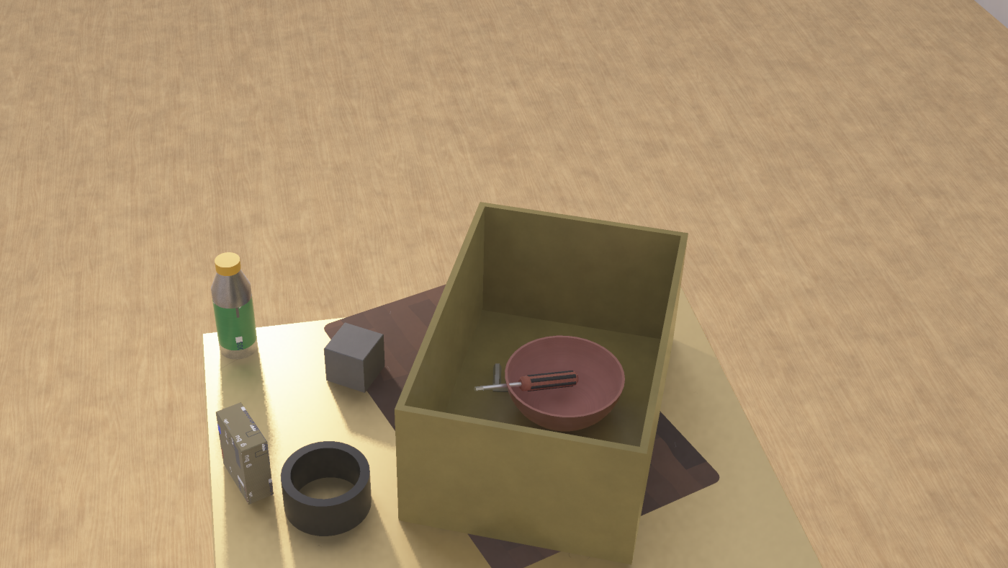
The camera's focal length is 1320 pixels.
Prompt: Between the bowl at pixel 566,401 and the surface at 739,340, which is at greater depth?
Response: the surface at 739,340

Prompt: What's the distance to the box at pixel 245,453 from the camera position?
Response: about 1.42 m

Prompt: The bottle at pixel 233,308 and the surface at 60,548: which one is nearer to the camera?
Response: the bottle at pixel 233,308

Prompt: Quick check: how far is the bottle at pixel 233,308 from the bowl at pixel 566,401?
Response: about 0.42 m

